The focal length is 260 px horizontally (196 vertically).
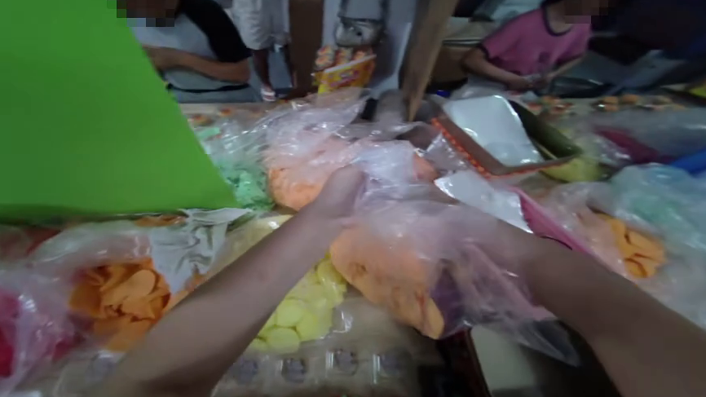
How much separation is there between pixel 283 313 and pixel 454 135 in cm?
63.6

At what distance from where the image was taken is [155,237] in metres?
0.415

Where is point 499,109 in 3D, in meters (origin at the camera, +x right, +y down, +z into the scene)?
(0.370, -0.301, 0.667)

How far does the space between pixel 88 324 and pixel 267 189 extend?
1.519 ft

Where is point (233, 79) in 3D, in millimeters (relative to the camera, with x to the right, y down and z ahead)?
(-430, -570, 849)

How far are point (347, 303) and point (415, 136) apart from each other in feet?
2.025

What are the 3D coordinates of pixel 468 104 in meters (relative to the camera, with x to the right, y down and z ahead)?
(0.287, -0.314, 0.648)

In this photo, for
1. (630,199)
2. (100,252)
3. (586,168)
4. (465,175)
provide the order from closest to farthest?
(100,252) → (465,175) → (630,199) → (586,168)

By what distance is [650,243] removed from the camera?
70.2cm

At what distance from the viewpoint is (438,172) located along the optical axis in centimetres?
70.7

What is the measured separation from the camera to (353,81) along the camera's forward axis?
2.364 ft

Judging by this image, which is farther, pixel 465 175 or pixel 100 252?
pixel 465 175

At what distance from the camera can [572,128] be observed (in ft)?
3.304

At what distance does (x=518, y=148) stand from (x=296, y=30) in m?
1.378

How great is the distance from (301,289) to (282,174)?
0.350 meters

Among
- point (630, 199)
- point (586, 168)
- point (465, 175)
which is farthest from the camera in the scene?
point (586, 168)

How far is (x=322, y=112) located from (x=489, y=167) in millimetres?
423

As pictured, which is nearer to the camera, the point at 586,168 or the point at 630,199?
the point at 630,199

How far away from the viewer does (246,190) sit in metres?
0.620

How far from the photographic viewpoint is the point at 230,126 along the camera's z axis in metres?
0.650

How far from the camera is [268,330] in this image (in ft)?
1.601

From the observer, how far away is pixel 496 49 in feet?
3.529
